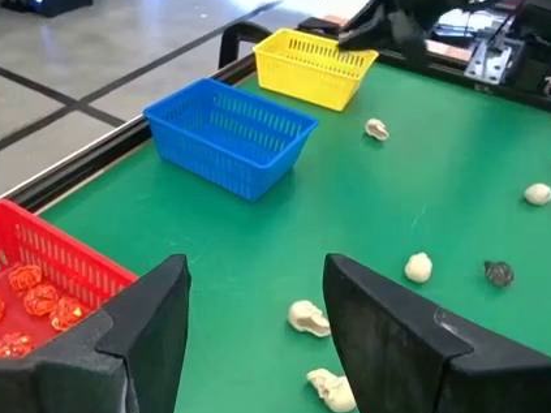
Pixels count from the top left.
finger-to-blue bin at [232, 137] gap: 41.9 cm
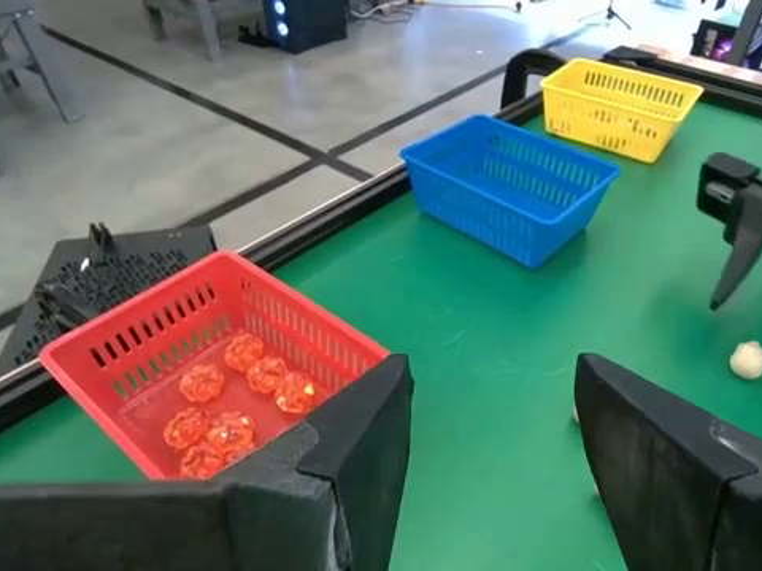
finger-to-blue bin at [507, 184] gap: 41.9 cm
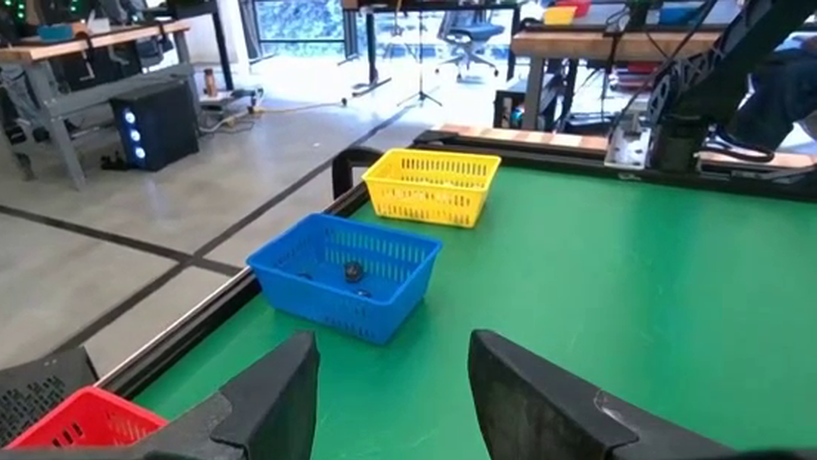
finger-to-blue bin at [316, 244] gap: 44.3 cm
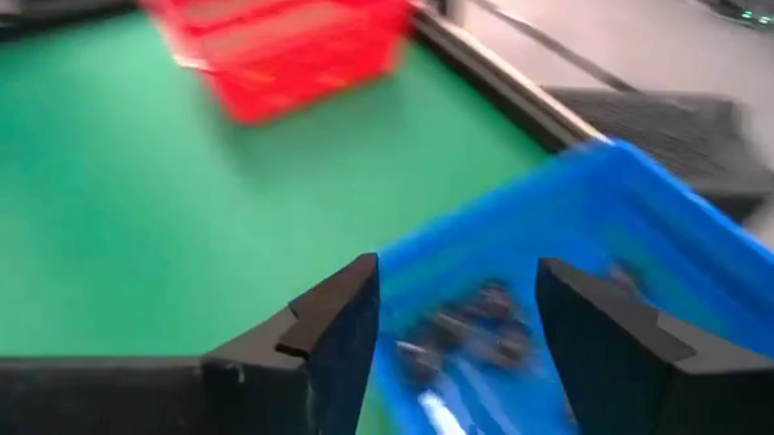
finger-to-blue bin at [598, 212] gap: 14.0 cm
